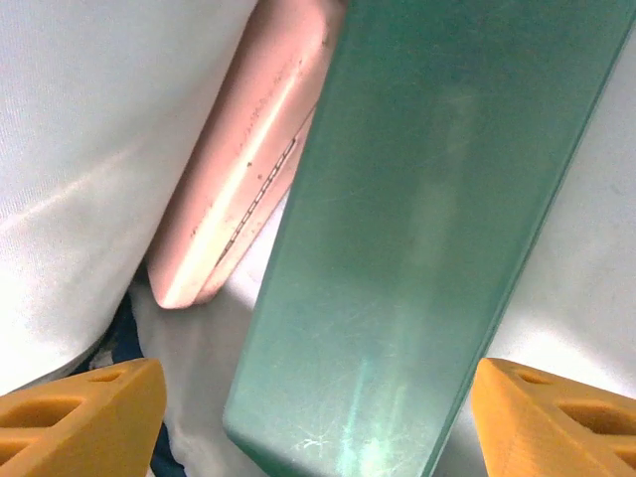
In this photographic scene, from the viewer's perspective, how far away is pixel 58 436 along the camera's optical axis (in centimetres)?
6.0

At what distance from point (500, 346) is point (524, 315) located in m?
0.015

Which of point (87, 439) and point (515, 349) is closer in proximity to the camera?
point (87, 439)

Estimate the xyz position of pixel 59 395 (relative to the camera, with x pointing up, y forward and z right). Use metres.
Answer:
(-0.030, 0.072, -0.049)

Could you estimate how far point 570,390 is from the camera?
74 millimetres

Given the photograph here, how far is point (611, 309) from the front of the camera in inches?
4.83

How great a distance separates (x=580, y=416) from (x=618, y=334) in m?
0.068

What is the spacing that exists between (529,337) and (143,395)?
0.413 ft

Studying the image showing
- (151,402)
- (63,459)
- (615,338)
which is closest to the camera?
(63,459)

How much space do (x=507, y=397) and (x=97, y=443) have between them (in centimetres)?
7.8

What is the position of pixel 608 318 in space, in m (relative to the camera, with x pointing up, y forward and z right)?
(-0.026, 0.123, 0.093)

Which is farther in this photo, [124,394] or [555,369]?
[555,369]

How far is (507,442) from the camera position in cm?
7.8

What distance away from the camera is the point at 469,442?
0.477ft

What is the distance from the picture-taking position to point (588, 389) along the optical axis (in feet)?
0.246

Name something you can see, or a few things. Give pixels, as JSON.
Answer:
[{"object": "case", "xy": [248, 169]}, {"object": "book", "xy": [417, 248]}]

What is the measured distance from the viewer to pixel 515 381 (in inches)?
3.06

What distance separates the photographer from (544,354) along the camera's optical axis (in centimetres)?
13.5
